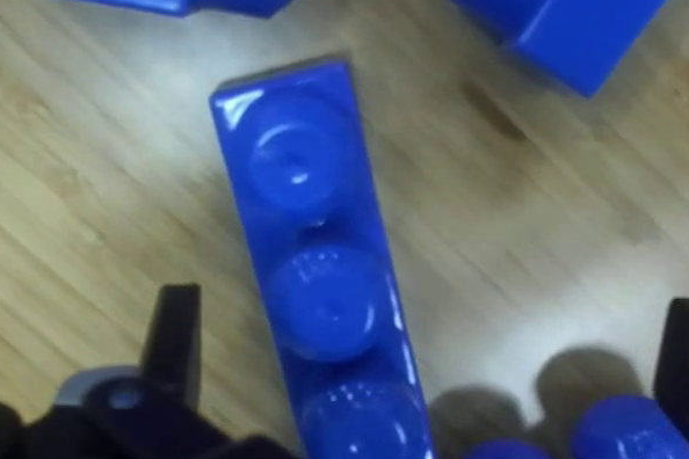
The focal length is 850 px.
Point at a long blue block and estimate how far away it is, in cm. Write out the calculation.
Pixel: (333, 298)
Endpoints: (265, 306), (394, 277)
Span in pixels = sqrt((394 - 265)^2 + (306 - 277)^2) = 132 px
Actual span: about 2.8 cm
Distance = focal length * actual span / span in pixels = 850 * 2.8 / 132 = 18.0 cm
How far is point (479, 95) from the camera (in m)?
0.20
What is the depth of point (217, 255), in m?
0.21
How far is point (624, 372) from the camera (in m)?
0.22
